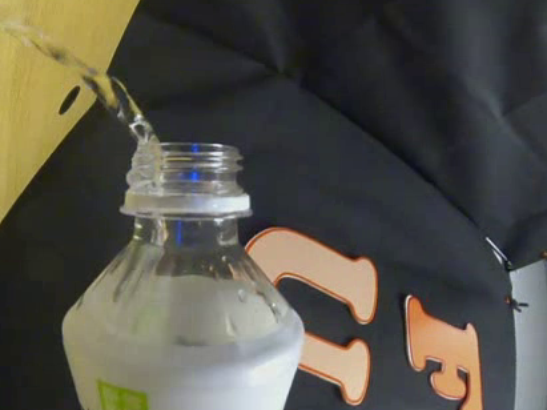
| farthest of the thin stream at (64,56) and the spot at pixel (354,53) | the spot at pixel (354,53) |
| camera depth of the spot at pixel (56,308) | 45.1cm |
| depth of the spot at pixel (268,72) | 74.1cm |
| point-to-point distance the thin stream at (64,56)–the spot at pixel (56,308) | 33.5cm |
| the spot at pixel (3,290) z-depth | 42.8cm |
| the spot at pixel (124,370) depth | 6.9cm |
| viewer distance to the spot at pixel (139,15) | 64.1cm |
